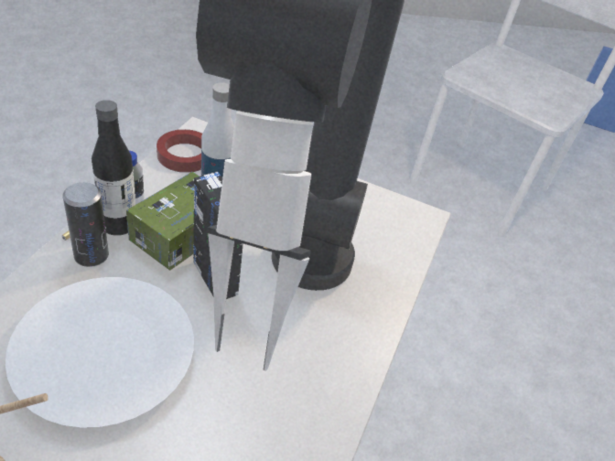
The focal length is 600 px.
[request] Please tell me the depth of the plate located at x=100, y=351 as seen from the camera.
[reply] 81.4 cm
[request] What is the true 3D distance from the spot at pixel x=353, y=292 to the bottle located at x=113, y=169?
[reply] 42.1 cm
[request] Is the bottle located at x=113, y=169 nearer the camera than the spot at pixel x=231, y=113, or is it the reverse?
[reply] the bottle located at x=113, y=169
[request] What's nearer the camera in this picture, the spot at pixel x=45, y=283 or the spot at pixel x=149, y=403?
[reply] the spot at pixel x=149, y=403
[request] How far is the can located at x=86, y=223 from the plate located at x=100, y=351?
[reply] 18.6 cm
[request] Let me know the depth of the spot at pixel x=91, y=307.
[reply] 86.1 cm
[request] The spot at pixel x=231, y=113 and the spot at pixel x=95, y=262: distance?
[reply] 164.7 cm
